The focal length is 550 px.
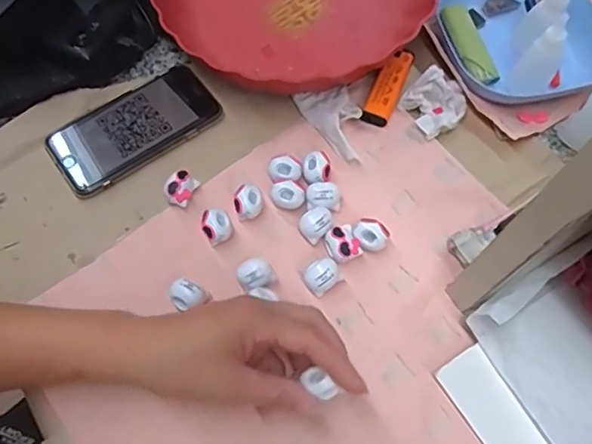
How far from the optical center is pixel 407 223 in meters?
0.425

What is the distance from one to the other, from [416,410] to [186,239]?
20.2 centimetres

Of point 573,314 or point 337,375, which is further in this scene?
point 573,314

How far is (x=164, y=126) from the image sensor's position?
17.60 inches

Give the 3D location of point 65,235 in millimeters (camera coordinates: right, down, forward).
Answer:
(-178, 10, 414)

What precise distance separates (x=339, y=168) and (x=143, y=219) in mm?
159

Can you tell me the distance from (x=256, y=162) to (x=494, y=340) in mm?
220

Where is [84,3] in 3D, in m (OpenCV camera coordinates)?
(-0.183, -0.189, 0.463)

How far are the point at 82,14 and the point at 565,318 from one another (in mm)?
449

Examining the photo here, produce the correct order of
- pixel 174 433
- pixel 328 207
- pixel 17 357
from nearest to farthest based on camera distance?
pixel 17 357, pixel 174 433, pixel 328 207

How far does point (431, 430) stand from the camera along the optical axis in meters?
0.362

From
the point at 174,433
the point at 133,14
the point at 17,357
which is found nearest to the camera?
the point at 17,357

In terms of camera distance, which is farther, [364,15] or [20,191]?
[364,15]

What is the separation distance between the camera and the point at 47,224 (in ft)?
1.367

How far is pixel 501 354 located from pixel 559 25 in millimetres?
258

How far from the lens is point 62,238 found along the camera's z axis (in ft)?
1.349

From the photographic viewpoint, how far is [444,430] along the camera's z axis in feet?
1.186

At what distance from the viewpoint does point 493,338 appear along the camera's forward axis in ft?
1.230

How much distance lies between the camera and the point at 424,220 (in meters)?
0.428

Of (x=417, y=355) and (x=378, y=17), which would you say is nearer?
(x=417, y=355)

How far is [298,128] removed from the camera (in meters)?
0.456

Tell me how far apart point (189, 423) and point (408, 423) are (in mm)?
146

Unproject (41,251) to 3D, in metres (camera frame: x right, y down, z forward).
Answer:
(-0.194, 0.022, 0.407)
